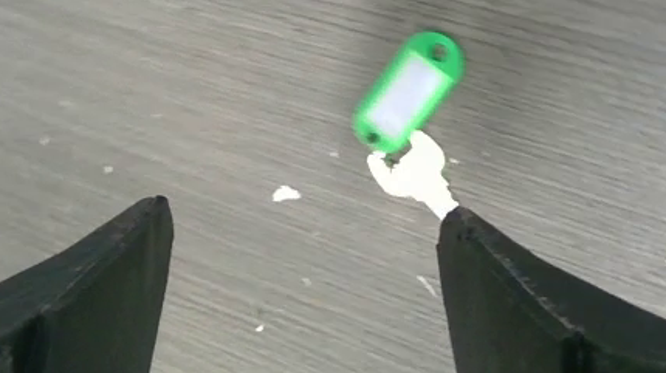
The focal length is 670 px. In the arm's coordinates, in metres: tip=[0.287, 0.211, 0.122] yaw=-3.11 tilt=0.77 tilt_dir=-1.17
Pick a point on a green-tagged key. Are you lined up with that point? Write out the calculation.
Green-tagged key: pixel (422, 76)
Spot straight below the gripper: (398, 144)
Error right in the picture: about 0.008 m
Error up in the picture: about 0.025 m
Picture right, in the arm's axes = (cos(yaw), sin(yaw)) = (cos(-3.11), sin(-3.11)) = (-1.000, -0.032)
Picture up, in the arm's axes = (-sin(yaw), cos(yaw)) = (0.032, -1.000)
Move = error right * picture right + error up * picture up = 0.008 * (-1.000, -0.032) + 0.025 * (0.032, -1.000) = (-0.007, -0.025) m
Target = tip + move = (0.287, 0.211) + (-0.007, -0.025) = (0.280, 0.186) m
Length of the move = sqrt((-0.007)^2 + (-0.025)^2) = 0.026 m
Lined up (within 0.02 m)? 0.026 >= 0.02, so no
